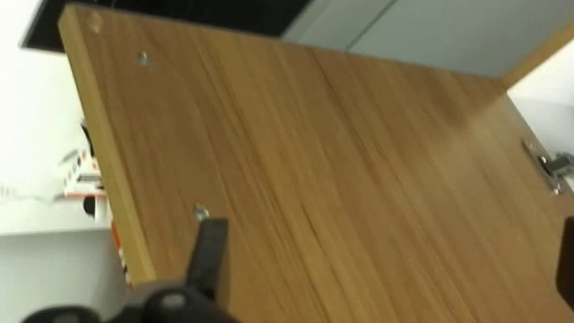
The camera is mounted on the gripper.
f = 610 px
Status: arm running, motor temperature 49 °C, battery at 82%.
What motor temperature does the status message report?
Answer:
The motor temperature is 49 °C.
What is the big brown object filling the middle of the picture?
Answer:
A wood-grain door or panel
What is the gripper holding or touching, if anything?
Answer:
The black gripper part at the bottom left appears to be up against the wooden panel, but it's not clear whether it is gripping it.
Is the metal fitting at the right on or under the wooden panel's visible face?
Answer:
On
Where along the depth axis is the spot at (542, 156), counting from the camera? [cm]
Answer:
56.6
